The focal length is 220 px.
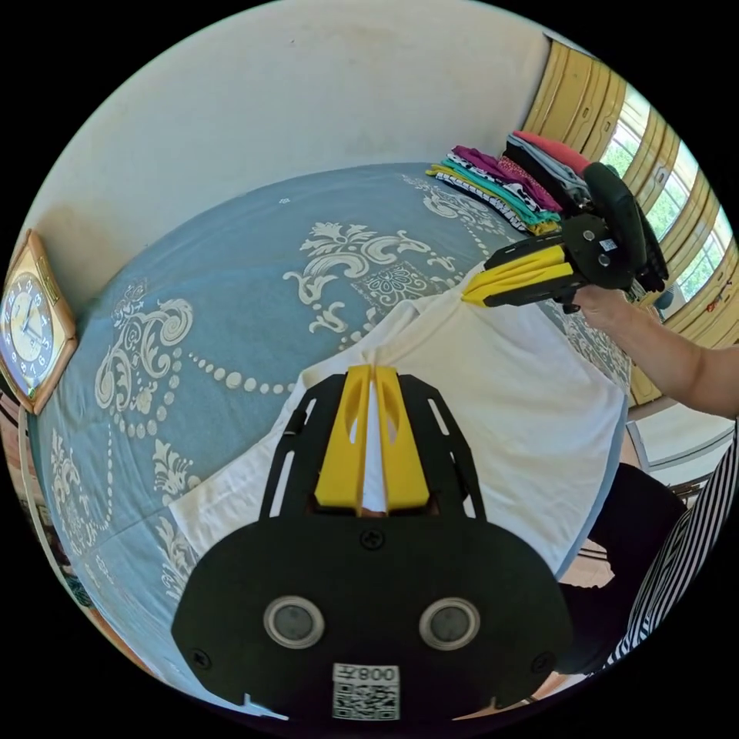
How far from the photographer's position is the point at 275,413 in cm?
20.3

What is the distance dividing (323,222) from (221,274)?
0.20 metres

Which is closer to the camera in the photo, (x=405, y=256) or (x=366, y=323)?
(x=366, y=323)

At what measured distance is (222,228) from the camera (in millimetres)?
298

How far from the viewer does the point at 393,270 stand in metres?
0.30

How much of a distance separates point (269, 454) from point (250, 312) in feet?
0.58

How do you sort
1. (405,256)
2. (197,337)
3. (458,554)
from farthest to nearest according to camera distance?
(405,256), (197,337), (458,554)

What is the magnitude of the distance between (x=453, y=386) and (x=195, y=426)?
0.29 meters

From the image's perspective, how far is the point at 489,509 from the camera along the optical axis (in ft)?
0.58

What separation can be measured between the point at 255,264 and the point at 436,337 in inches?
11.05

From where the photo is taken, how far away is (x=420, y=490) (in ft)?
0.21

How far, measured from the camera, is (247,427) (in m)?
0.19

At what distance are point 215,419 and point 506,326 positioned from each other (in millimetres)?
381

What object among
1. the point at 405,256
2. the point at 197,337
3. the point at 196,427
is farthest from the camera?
the point at 405,256

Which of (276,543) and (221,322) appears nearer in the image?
(276,543)

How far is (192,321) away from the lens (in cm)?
22.8

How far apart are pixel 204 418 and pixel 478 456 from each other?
0.30m

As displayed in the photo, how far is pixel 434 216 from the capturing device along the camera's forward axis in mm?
381

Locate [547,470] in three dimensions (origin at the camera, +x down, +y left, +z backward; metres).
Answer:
(0.116, -0.213, -0.193)

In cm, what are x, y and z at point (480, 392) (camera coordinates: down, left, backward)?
(2.1, -12.4, -22.6)

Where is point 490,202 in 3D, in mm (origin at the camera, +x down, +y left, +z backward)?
(-488, -338, -438)

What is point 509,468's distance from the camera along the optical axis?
0.639ft

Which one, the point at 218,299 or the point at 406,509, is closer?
the point at 406,509
